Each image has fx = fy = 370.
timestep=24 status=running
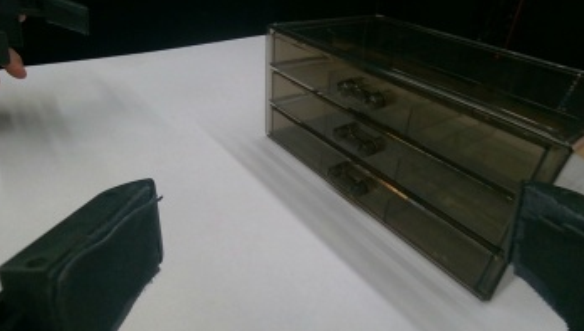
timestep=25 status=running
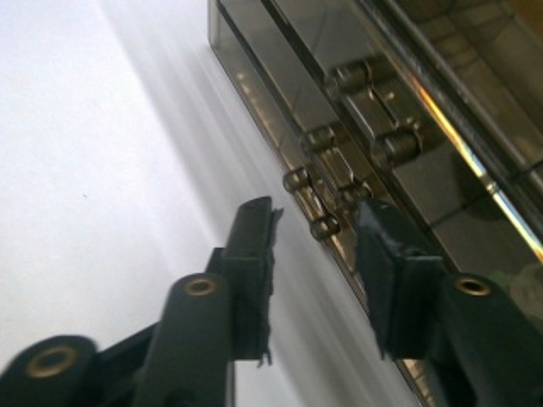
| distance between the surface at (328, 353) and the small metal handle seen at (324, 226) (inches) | 2.2 |
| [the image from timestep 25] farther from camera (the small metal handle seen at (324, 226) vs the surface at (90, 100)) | surface at (90, 100) |
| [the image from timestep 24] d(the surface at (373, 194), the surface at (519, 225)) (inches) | 6.9 |
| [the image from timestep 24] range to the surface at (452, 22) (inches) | 60.4 |
